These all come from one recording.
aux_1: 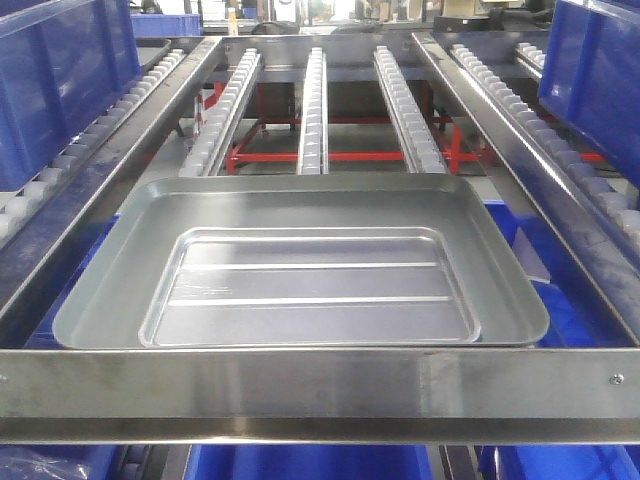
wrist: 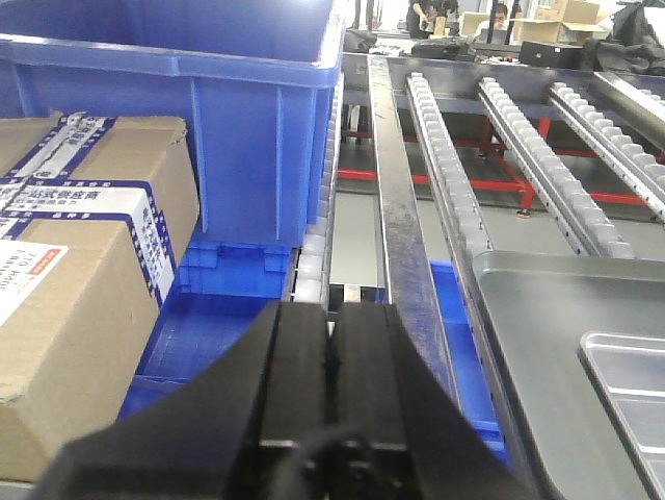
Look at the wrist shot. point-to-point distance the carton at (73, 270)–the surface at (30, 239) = 6.9 centimeters
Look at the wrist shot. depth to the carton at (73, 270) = 23.7 centimeters
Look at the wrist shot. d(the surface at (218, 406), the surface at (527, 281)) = 41.8 centimeters
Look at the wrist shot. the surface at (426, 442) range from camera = 7.1 centimeters
